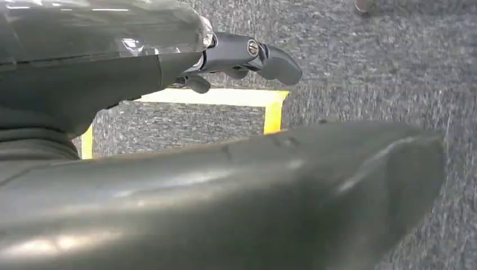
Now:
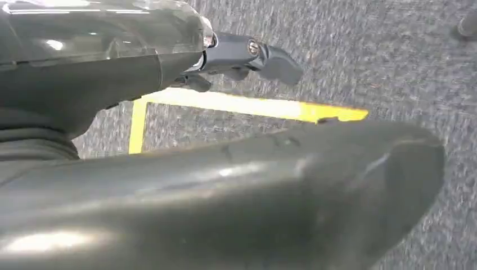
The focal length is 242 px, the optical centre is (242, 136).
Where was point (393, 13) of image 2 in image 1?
out of view
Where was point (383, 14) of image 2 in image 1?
out of view
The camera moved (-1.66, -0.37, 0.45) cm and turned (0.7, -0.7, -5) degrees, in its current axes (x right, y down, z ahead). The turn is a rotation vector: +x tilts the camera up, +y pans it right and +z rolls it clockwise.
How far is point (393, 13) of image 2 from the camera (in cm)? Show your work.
Same point in image 1: out of view, so can't triangulate
Depth ≈ 25.5 cm
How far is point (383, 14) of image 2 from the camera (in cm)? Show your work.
Same point in image 1: out of view, so can't triangulate
Depth ≈ 25.8 cm
